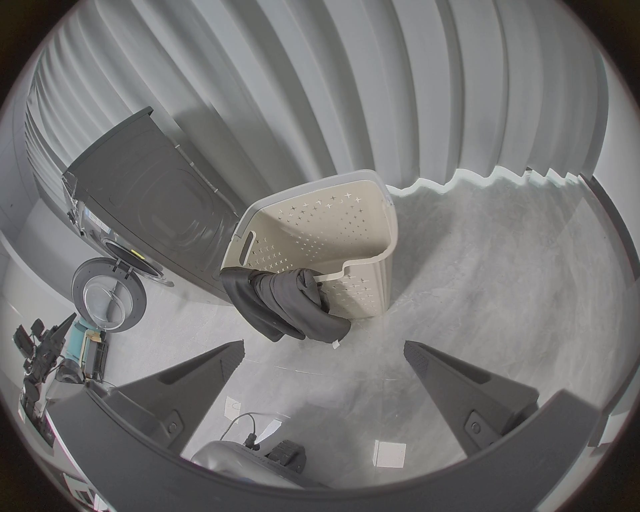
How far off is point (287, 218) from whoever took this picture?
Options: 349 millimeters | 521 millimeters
521 millimeters
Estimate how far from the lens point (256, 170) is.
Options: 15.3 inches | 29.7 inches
29.7 inches
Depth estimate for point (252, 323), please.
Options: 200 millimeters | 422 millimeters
422 millimeters
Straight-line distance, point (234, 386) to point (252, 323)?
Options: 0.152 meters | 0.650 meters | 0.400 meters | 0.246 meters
0.400 meters
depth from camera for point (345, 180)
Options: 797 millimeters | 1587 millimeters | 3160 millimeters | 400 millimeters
400 millimeters
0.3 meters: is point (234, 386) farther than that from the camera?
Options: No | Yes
Yes
